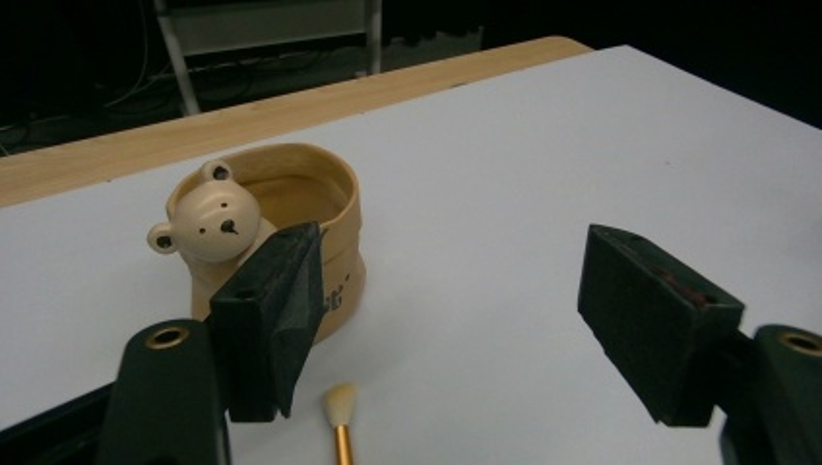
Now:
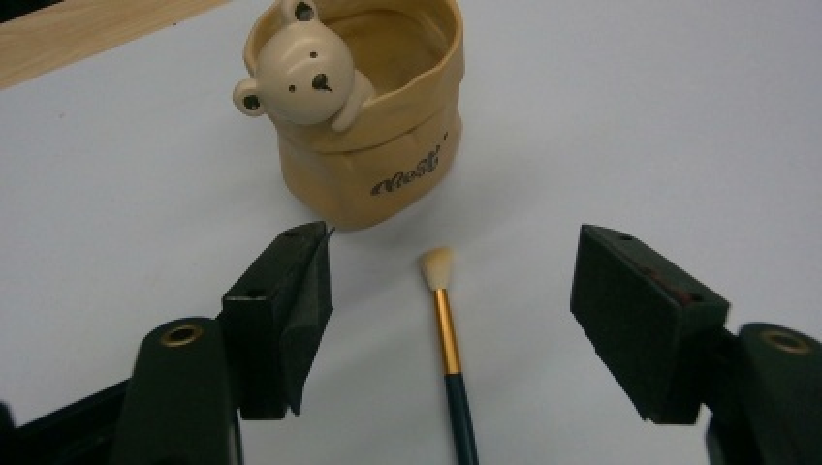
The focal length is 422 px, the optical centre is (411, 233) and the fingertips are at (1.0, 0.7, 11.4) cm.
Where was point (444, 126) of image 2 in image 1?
[346, 268]
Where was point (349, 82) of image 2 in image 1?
[255, 227]
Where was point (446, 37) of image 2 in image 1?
[347, 196]
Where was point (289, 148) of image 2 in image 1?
[199, 287]
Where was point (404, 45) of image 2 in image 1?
[315, 202]
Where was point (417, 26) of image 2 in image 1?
[325, 188]
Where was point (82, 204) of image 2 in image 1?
out of view
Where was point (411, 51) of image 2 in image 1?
[322, 207]
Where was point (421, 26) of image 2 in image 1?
[328, 188]
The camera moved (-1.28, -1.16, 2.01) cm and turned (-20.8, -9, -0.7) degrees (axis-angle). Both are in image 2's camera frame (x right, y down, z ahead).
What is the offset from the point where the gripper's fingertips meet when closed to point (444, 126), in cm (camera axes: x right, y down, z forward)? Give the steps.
Same point in image 1: (346, 268)
Lens distortion: small
Corrected for the turn = (346, 268) rotated by (20.8, 9, 0.7) degrees = (413, 111)
Parallax in x = 413 - 444 = -31 px
Pixels from centre = 413 - 411 = 2 px
Depth = (focal length * move right - pixels from centre * move ahead) / parallax = (422 * (-1.28) - 2 * 2.01) / (-31) = (-540.16 - 4.02) / (-31) = -544.18 / (-31) = 17.6 cm
Right of the camera = (x - centre x) * depth / focal length = (444 - 411) * 17.6 / 422 = 1.4 cm
Down from the camera = (y - centre y) * depth / focal length = (126 - 233) * 17.6 / 422 = -4.5 cm
Offset = (right, down, depth) - fingertips = (1.4, -4.5, 17.6) - (1.0, 0.7, 11.4) = (0.4, -5.2, 6.2) cm
Between the fingers? no
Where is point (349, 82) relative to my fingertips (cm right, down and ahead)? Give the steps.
Same point in image 1: (255, 227)
Lens distortion: small
Corrected for the turn = (255, 227) rotated by (20.8, 9, 0.7) degrees = (320, 68)
Parallax in x = 320 - 349 = -29 px
Pixels from centre = 320 - 411 = -91 px
Depth = (focal length * move right - pixels from centre * move ahead) / parallax = (422 * (-1.28) - (-91) * 2.01) / (-29) = (-540.16 - (-182.91)) / (-29) = -357.25 / (-29) = 12.3 cm
Right of the camera = (x - centre x) * depth / focal length = (349 - 411) * 12.3 / 422 = -1.8 cm
Down from the camera = (y - centre y) * depth / focal length = (82 - 233) * 12.3 / 422 = -4.4 cm
Offset = (right, down, depth) - fingertips = (-1.8, -4.4, 12.3) - (1.0, 0.7, 11.4) = (-2.8, -5.1, 0.9) cm
Between the fingers? no
